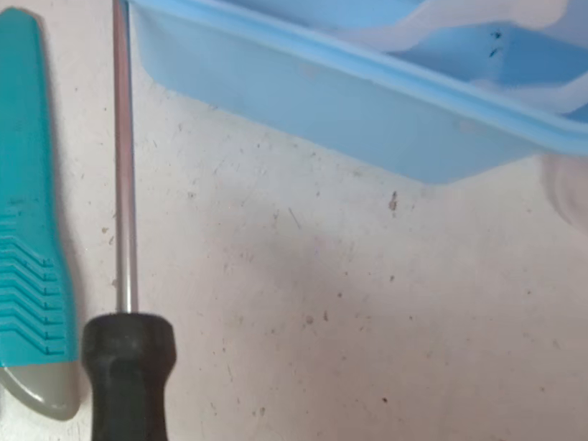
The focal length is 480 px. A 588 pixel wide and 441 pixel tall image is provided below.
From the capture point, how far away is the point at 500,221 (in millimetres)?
222

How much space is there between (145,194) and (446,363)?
12.7 centimetres

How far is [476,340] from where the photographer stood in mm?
212

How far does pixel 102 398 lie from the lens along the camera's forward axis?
0.090m

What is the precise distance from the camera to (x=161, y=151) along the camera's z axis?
0.637 feet

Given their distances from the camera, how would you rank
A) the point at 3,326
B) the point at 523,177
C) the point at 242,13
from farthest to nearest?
1. the point at 523,177
2. the point at 3,326
3. the point at 242,13

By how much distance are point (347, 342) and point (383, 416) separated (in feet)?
0.087

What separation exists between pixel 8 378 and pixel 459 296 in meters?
0.171

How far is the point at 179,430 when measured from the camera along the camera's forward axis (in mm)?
179

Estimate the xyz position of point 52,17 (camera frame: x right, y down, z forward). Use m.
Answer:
(-0.104, -0.085, 0.191)

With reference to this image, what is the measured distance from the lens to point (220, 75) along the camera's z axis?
16.7cm

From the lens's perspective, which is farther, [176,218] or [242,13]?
[176,218]

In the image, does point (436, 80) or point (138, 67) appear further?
point (138, 67)

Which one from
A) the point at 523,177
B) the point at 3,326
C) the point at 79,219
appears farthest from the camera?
the point at 523,177

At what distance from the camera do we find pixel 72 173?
0.183 meters

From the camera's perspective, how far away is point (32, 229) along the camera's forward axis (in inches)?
6.43

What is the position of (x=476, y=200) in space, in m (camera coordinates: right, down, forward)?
(0.065, -0.008, 0.222)

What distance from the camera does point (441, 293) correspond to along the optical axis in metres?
0.212

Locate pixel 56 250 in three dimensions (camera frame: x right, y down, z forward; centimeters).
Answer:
(-8.8, 1.1, 16.7)

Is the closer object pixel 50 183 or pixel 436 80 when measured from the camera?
pixel 436 80

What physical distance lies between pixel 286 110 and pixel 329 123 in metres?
0.015

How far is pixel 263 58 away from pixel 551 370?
15.2cm

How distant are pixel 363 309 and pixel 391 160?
53mm
